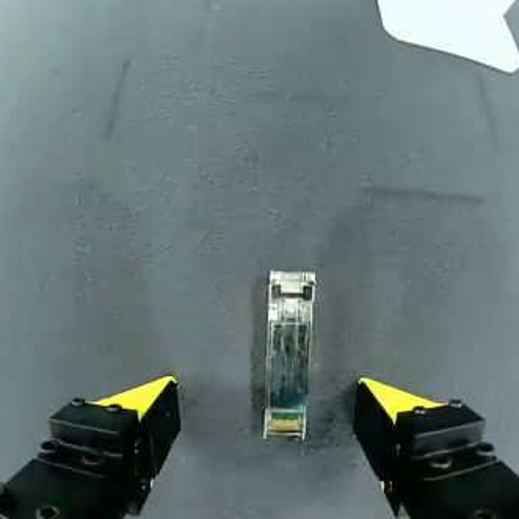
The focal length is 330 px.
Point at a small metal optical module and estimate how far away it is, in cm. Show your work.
Location: (289, 356)
Edge pixels: (266, 354), (310, 356)
Span in pixels = √((310 − 266)² + (356 − 354)²) = 44 px
Actual span ≈ 1.4 cm
Distance from the camera = focal length × actual span ÷ span in pixels = 330 × 1.4 ÷ 44 = 10.5 cm
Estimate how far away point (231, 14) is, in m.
0.12
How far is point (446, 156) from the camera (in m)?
0.12
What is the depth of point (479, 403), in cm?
10.5
